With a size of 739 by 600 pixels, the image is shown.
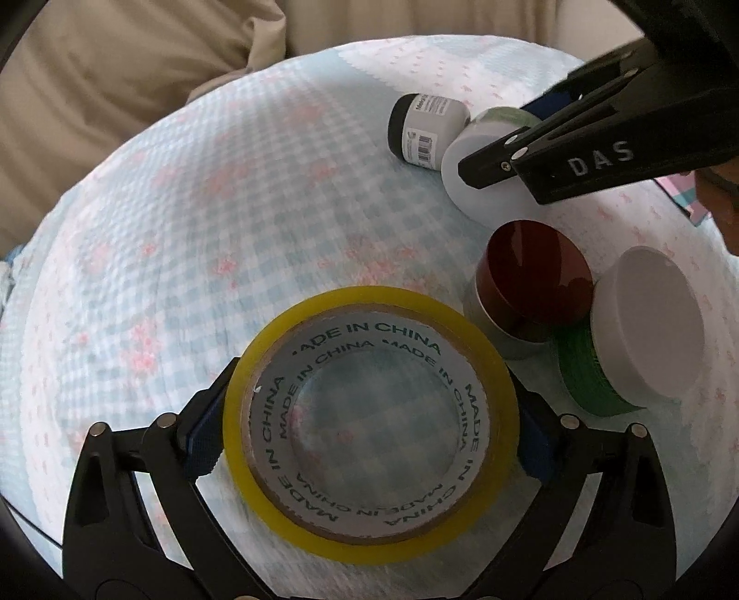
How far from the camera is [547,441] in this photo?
0.062m

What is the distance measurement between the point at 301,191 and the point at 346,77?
267 millimetres

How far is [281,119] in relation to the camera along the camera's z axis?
10.92 inches

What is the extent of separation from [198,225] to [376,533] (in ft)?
0.761

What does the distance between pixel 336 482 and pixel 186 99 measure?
73.1 cm

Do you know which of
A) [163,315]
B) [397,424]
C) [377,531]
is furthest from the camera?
[163,315]

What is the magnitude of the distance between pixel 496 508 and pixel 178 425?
0.420 ft

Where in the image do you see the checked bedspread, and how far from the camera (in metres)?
[208,222], 0.198 metres

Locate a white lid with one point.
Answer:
(638, 324)

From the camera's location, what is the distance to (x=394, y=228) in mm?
170

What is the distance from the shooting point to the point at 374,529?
63 millimetres

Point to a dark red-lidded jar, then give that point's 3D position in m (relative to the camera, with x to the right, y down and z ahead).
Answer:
[532, 285], at (0.063, -0.002, 0.094)

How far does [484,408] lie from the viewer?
0.266 ft

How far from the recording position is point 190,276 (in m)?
0.172

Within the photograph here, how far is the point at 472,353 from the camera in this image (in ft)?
0.291

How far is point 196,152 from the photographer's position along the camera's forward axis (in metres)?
0.275

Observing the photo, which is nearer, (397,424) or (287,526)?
(287,526)

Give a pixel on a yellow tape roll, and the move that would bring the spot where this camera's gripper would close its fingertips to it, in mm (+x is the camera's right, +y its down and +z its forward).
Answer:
(369, 466), offset (2, 40, -26)

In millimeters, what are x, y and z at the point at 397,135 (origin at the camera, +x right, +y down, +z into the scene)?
(21, -107, 173)

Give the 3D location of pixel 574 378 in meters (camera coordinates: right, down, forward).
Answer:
(0.094, 0.039, 0.099)

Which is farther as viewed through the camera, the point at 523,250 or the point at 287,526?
the point at 523,250
